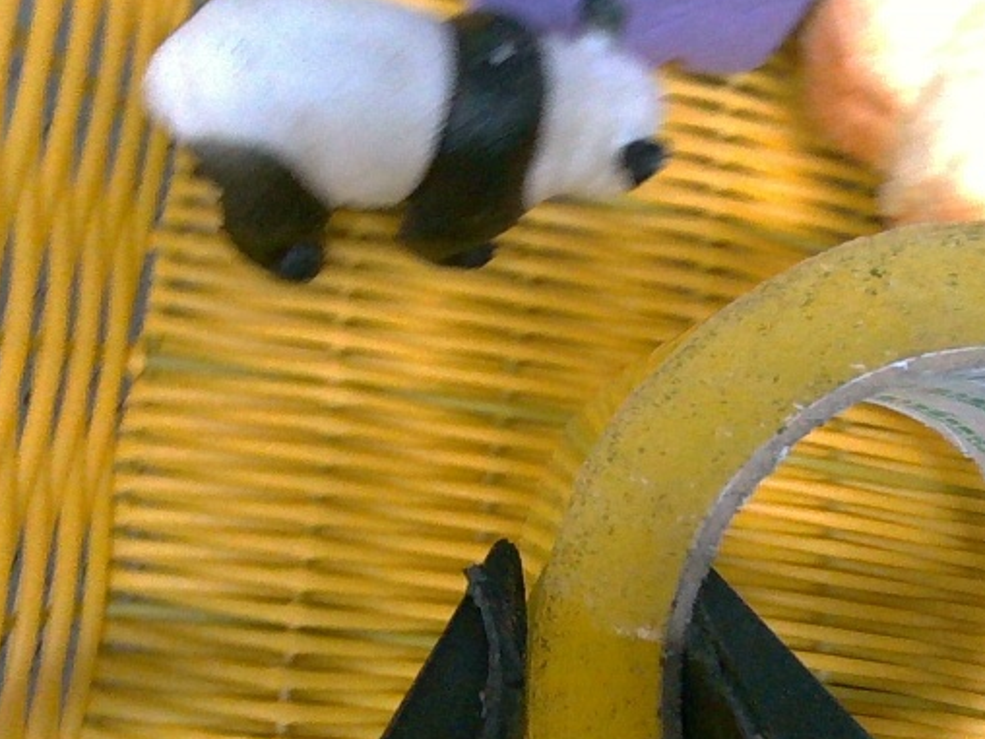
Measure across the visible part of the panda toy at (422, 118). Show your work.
Physical size ≈ 7.4 cm
Edges: (177, 140), (662, 98)
Apparent size = √((662 − 177)² + (140 − 98)²) = 487 px
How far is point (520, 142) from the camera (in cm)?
11.2
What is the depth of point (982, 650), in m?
0.159
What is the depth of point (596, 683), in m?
0.081
